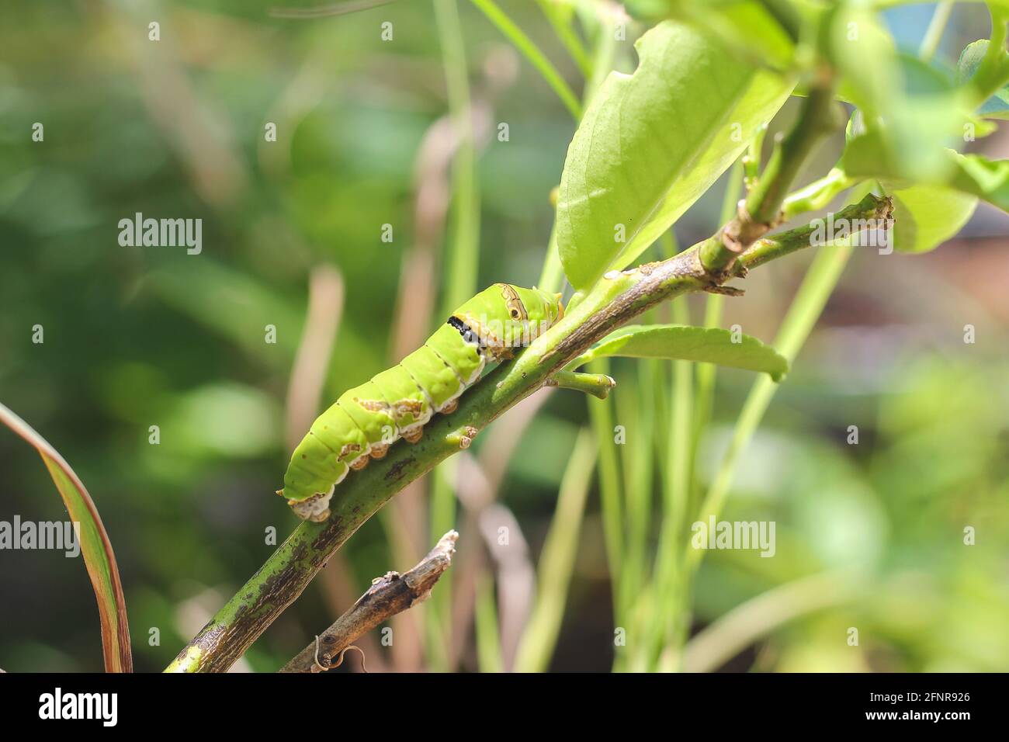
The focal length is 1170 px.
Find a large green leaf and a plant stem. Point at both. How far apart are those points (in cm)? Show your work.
Large green leaf: at (656, 147), depth ≈ 13.4 cm
Plant stem: at (460, 434), depth ≈ 13.6 cm
Offset in the image plane ≈ 4.0 cm
Depth offset = 13.6 - 13.4 = 0.2 cm
Distance = sqrt(offset in the image plane^2 + depth offset^2) = sqrt(4.0^2 + 0.2^2) = 4.0 cm
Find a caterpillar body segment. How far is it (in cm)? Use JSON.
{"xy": [413, 391], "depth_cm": 16.9}
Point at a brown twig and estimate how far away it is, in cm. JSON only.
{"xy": [376, 608], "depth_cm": 13.8}
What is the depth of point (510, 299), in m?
0.169
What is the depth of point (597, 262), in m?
0.141
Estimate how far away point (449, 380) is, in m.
0.168
